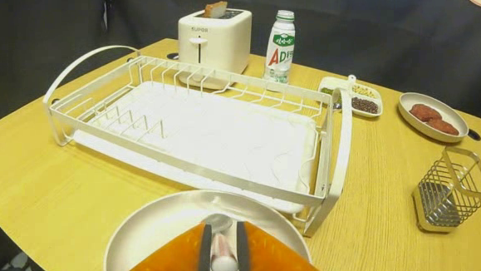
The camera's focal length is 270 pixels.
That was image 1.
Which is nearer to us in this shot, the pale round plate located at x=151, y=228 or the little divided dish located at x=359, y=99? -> pale round plate
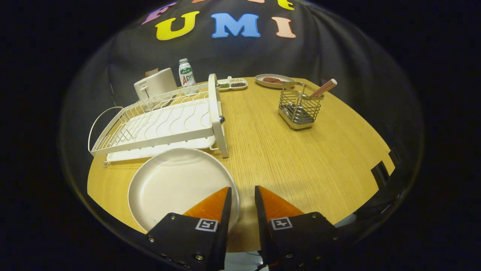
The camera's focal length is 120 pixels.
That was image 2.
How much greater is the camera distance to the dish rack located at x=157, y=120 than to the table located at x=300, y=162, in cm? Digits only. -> 11.0
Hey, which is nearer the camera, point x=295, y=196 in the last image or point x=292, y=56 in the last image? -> point x=295, y=196 in the last image
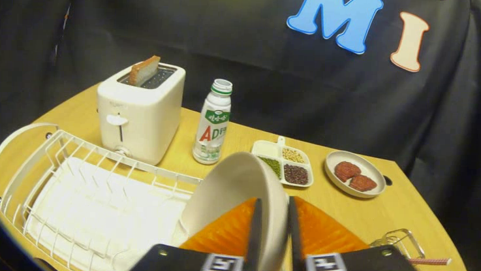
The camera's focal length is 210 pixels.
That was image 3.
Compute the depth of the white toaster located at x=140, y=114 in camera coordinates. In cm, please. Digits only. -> 30.3
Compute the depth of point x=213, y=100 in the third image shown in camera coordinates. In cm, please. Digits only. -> 36.2
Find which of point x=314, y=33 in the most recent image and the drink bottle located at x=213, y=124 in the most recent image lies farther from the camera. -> point x=314, y=33 in the most recent image
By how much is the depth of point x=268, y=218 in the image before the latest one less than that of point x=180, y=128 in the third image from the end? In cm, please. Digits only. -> 35.3
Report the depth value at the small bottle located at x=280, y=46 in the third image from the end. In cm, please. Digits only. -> 52.0
